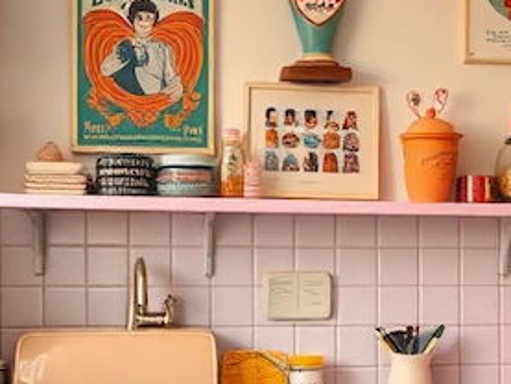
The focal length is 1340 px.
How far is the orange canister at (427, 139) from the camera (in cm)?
355.3
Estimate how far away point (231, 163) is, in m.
3.502
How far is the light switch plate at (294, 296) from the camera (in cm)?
362.9
